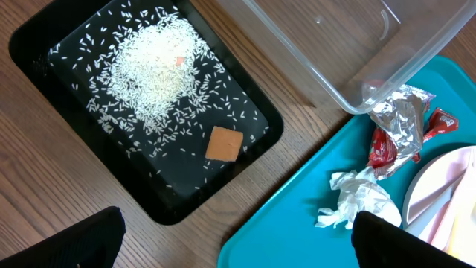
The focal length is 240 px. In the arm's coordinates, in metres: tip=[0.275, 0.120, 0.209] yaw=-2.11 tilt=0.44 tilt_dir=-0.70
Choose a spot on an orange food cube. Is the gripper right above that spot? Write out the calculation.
Orange food cube: pixel (225, 141)
Where the gripper would land: (226, 159)
Gap right in the image ≈ -0.001 m
Gap up in the image ≈ 0.021 m
Image right, in the arm's axes = (cos(yaw), sin(yaw)) = (cos(-2.11), sin(-2.11)) = (-0.513, -0.858)
Image up, in the arm's axes = (-sin(yaw), cos(yaw)) = (0.858, -0.513)
Move = gap right × image right + gap up × image up = -0.001 × (-0.513, -0.858) + 0.021 × (0.858, -0.513) = (0.019, -0.010) m
Target = tip + move = (0.275, 0.120) + (0.019, -0.010) = (0.294, 0.110) m
Length of the move = √(0.019² + (-0.010)²) = 0.021 m
Lined up (within 0.02 m)? 0.021 ≥ 0.02, so no
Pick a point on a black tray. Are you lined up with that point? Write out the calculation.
Black tray: pixel (55, 22)
Where the gripper would land: (226, 159)
Gap right in the image ≈ -0.193 m
Gap up in the image ≈ 0.154 m
Image right, in the arm's axes = (cos(yaw), sin(yaw)) = (cos(-2.11), sin(-2.11)) = (-0.513, -0.858)
Image up, in the arm's axes = (-sin(yaw), cos(yaw)) = (0.858, -0.513)
Move = gap right × image right + gap up × image up = -0.193 × (-0.513, -0.858) + 0.154 × (0.858, -0.513) = (0.231, 0.087) m
Target = tip + move = (0.275, 0.120) + (0.231, 0.087) = (0.506, 0.207) m
Length of the move = √(0.231² + 0.087²) = 0.247 m
Lined up (within 0.02 m)? 0.247 ≥ 0.02, so no
